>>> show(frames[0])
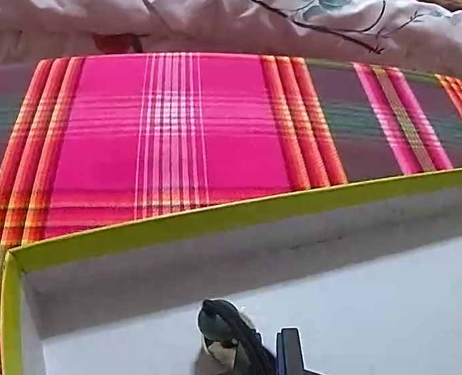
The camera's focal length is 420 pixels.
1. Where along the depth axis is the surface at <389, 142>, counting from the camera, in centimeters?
22.9 centimetres
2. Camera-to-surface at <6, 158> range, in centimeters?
18.6 centimetres
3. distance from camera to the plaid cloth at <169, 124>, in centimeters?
21.3 centimetres
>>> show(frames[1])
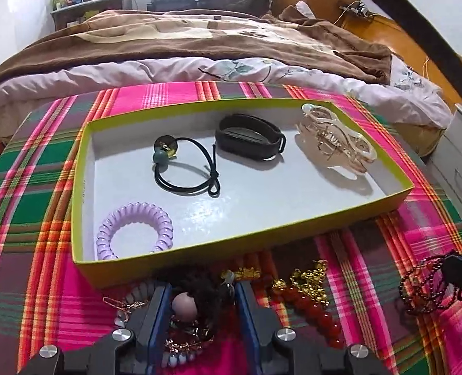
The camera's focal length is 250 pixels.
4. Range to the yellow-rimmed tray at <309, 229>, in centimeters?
15.9 centimetres
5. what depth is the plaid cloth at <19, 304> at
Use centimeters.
10.4 centimetres
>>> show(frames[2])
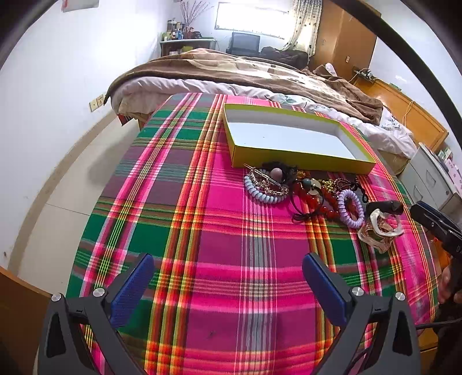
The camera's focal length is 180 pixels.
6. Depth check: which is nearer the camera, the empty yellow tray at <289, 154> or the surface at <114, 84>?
The empty yellow tray at <289, 154>
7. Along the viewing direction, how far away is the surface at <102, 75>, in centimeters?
92.3 centimetres
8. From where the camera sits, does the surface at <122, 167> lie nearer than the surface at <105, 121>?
Yes
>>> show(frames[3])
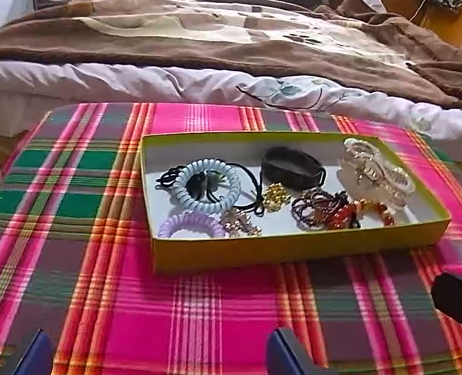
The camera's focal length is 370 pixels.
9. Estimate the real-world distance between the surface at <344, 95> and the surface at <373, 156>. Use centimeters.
45.8 centimetres
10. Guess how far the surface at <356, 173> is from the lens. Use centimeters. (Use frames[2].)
26.5 centimetres
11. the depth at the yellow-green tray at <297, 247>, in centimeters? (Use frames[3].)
27.0 centimetres
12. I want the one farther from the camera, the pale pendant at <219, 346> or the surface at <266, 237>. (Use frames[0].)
The surface at <266, 237>
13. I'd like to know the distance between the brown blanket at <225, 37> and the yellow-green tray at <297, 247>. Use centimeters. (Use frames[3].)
93.6 centimetres
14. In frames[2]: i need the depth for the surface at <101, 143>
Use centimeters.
105.6 centimetres
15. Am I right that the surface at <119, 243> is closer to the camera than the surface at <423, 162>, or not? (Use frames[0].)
Yes
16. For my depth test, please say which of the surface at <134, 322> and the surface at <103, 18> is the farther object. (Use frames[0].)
The surface at <103, 18>
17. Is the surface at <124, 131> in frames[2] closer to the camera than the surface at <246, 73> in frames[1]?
No
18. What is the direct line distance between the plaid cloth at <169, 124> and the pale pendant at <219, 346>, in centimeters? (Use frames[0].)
12.2 centimetres
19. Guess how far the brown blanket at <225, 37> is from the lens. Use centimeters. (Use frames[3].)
105.9 centimetres
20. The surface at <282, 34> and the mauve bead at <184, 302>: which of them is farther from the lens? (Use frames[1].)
The surface at <282, 34>
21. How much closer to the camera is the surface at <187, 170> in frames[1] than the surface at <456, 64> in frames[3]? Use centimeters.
98.6 centimetres
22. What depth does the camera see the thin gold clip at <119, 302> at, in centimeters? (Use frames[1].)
12.0 centimetres
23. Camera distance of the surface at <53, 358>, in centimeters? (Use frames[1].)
4.9 centimetres
